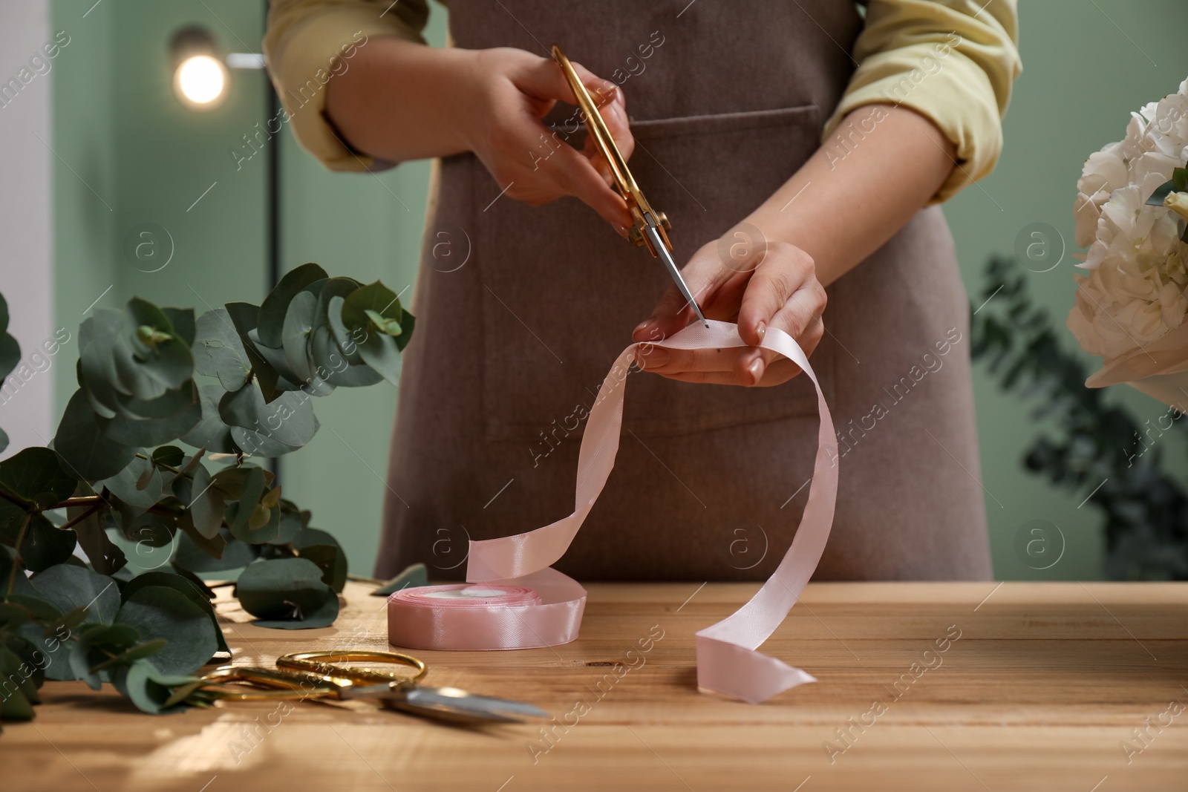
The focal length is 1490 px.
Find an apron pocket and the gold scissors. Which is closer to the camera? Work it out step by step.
Apron pocket: at (619, 283), depth ≈ 104.7 cm
Gold scissors: at (358, 686), depth ≈ 65.5 cm
Depths: 65.5 < 104.7
Answer: gold scissors
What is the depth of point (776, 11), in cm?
104.6
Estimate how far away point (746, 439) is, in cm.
104.9
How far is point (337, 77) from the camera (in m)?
1.041
